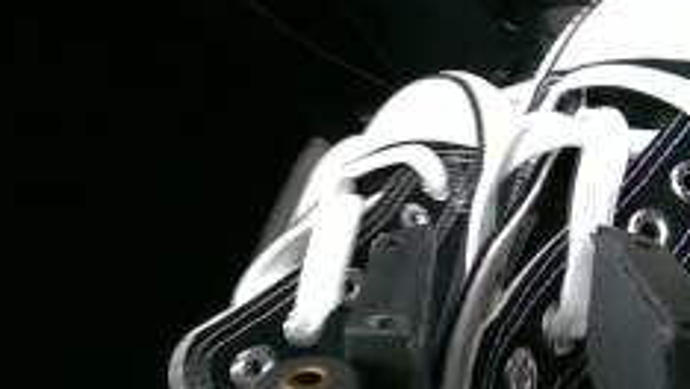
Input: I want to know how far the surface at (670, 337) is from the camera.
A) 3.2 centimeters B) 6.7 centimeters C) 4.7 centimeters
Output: B
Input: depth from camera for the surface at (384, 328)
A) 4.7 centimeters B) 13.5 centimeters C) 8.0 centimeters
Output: C
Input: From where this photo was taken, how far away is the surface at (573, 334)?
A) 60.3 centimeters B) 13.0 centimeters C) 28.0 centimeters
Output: B
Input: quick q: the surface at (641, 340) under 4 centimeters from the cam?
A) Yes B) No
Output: B
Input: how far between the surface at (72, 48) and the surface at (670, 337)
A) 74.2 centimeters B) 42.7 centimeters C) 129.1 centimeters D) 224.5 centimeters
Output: C
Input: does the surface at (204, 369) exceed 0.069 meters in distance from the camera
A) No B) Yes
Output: B
